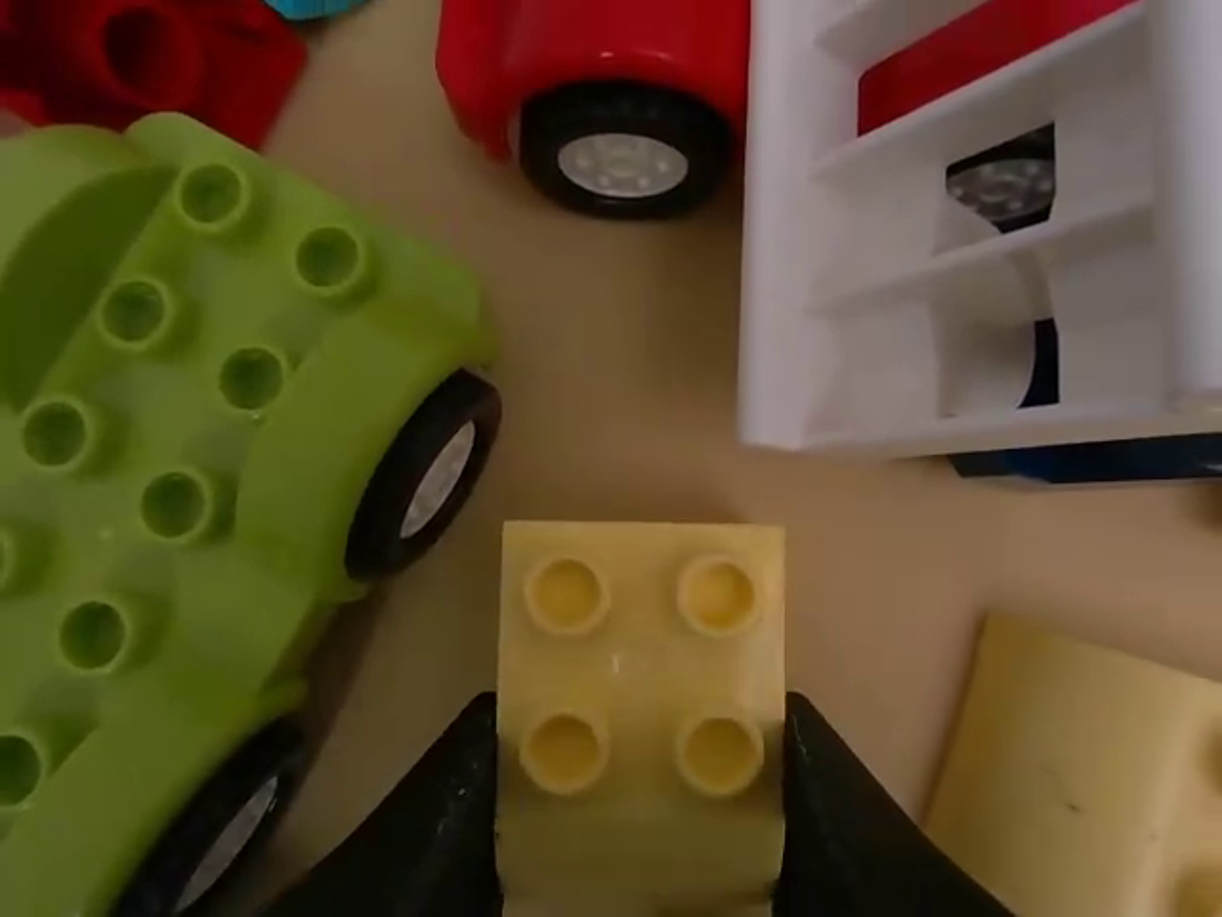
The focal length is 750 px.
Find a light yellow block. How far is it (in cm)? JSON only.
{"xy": [642, 631], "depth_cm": 8.5}
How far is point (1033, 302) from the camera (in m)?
0.070
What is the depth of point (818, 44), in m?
0.083
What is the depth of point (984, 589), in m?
0.102
